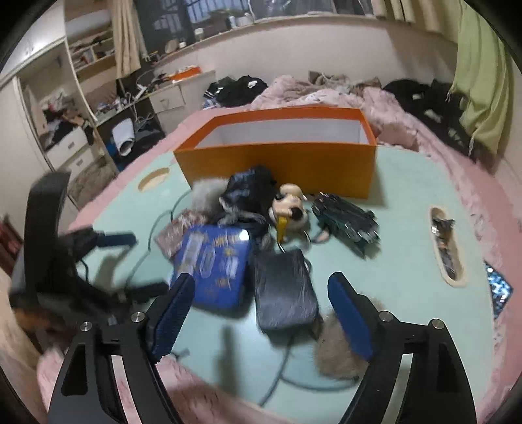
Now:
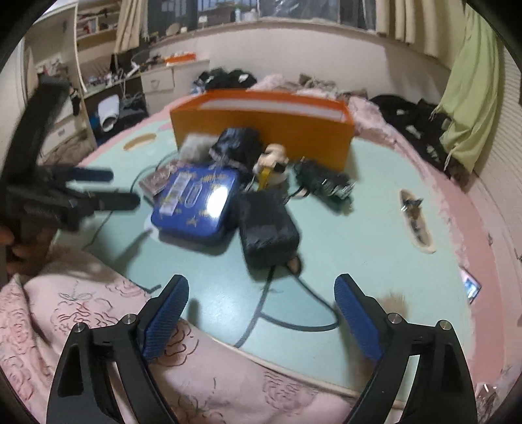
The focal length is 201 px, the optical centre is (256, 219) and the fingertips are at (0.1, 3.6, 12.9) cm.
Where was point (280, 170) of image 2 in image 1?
[297, 216]
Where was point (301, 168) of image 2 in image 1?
[321, 208]
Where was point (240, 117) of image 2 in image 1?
[249, 153]
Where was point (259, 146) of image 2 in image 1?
[273, 186]
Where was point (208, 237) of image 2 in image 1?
[228, 308]
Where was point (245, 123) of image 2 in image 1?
[255, 157]
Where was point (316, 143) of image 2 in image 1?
[335, 171]
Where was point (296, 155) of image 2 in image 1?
[315, 190]
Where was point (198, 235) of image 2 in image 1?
[219, 307]
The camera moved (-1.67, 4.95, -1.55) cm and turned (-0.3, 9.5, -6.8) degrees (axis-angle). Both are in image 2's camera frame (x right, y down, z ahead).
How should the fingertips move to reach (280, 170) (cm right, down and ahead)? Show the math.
In image 1: (297, 216)
Lens distortion: small
Corrected for the turn = (297, 216) rotated by (0.3, -9.5, 6.8) degrees = (263, 218)
Shift in y = 218 - 170 = 48 px
Pixels from centre = 218 - 219 = -1 px
Depth = (focal length * move down - pixels from centre * move ahead) / shift = (201 * 4.95 - (-1) * (-1.55)) / 48 = (994.95 - 1.55) / 48 = 993.4 / 48 = 20.7 cm
Right of the camera ≈ 2.5 cm
Down from the camera ≈ -5.2 cm
From the fingertips = (right, down, depth) - fingertips = (2.5, -5.2, 20.7) - (0.1, 3.6, 12.9) = (2.4, -8.8, 7.8) cm
Between the fingers? no
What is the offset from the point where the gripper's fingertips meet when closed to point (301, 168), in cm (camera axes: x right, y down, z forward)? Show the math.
In image 1: (321, 208)
Lens distortion: small
Corrected for the turn = (321, 208) rotated by (0.3, -9.5, 6.8) degrees = (287, 213)
Shift in y = 213 - 168 = 45 px
Pixels from centre = 213 - 219 = -6 px
Depth = (focal length * move down - pixels from centre * move ahead) / shift = (201 * 4.95 - (-6) * (-1.55)) / 45 = (994.95 - 9.3) / 45 = 985.65 / 45 = 21.9 cm
Right of the camera ≈ 5.1 cm
Down from the camera ≈ -5.8 cm
From the fingertips = (right, down, depth) - fingertips = (5.1, -5.8, 21.9) - (0.1, 3.6, 12.9) = (5.0, -9.4, 9.0) cm
Between the fingers? no
